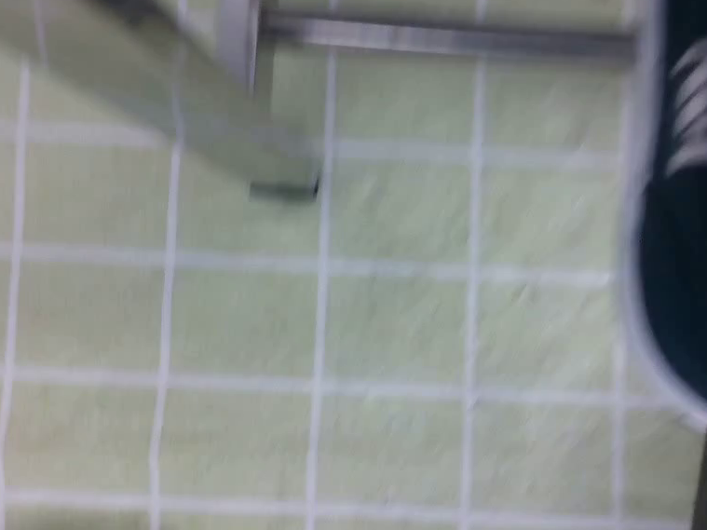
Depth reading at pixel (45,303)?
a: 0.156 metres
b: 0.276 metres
b

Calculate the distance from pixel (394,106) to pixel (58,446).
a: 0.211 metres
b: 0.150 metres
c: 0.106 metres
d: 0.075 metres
b

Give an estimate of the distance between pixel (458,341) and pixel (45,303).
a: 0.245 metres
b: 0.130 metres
b

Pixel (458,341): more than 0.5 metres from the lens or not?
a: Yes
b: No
b

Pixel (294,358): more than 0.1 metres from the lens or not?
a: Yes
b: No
a

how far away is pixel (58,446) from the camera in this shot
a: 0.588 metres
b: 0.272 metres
b

